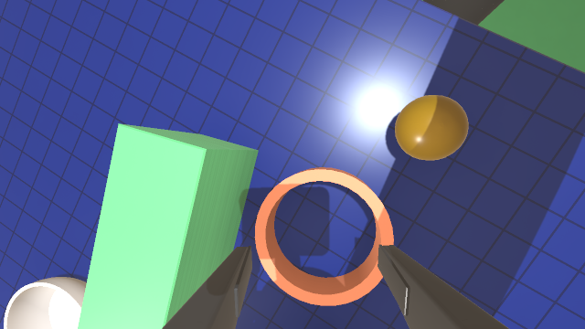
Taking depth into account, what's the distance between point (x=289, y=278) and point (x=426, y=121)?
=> 13.3 cm
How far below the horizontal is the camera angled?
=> 79 degrees
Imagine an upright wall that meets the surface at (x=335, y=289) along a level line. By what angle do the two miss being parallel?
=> 1 degree
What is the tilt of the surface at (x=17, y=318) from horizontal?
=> 82 degrees
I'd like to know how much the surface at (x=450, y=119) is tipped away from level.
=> 16 degrees
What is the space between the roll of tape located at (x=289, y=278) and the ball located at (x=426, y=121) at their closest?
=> 3.2 cm
